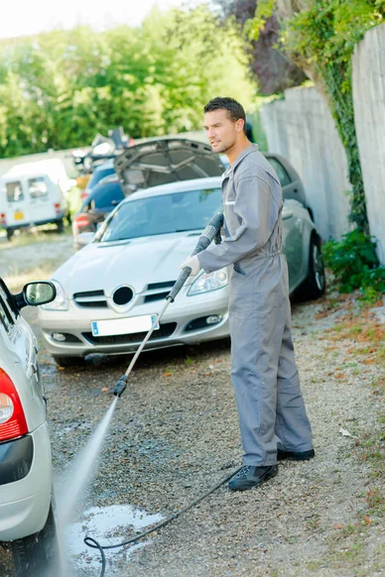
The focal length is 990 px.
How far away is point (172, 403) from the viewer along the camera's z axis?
7.17m

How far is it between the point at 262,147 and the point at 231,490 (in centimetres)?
2231

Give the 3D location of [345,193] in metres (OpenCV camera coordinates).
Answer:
(1.70, -1.05, 11.01)

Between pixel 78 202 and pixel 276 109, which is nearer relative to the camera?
pixel 276 109

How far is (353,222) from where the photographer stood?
36.2ft

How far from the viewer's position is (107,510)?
5212 mm

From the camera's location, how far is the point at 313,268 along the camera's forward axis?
32.9ft

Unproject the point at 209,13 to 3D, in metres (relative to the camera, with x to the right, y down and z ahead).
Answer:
(0.43, -6.81, 24.55)

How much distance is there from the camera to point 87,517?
5.14 m

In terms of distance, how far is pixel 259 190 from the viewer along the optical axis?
491cm

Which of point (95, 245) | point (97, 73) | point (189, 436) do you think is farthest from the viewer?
point (97, 73)

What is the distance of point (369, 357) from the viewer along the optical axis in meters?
7.39

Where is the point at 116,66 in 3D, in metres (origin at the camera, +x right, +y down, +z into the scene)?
(-3.85, -11.23, 50.25)

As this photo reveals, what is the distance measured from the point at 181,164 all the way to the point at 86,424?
6254 mm

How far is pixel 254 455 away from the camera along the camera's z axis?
5127 millimetres

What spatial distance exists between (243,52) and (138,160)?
46.8ft

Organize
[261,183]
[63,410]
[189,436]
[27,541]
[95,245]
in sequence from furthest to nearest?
[95,245] > [63,410] > [189,436] > [261,183] > [27,541]

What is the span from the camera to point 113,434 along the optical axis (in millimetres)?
6610

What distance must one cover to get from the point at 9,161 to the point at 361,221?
122 ft

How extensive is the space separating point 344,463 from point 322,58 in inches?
260

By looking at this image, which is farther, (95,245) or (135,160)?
(135,160)

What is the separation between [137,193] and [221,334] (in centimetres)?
256
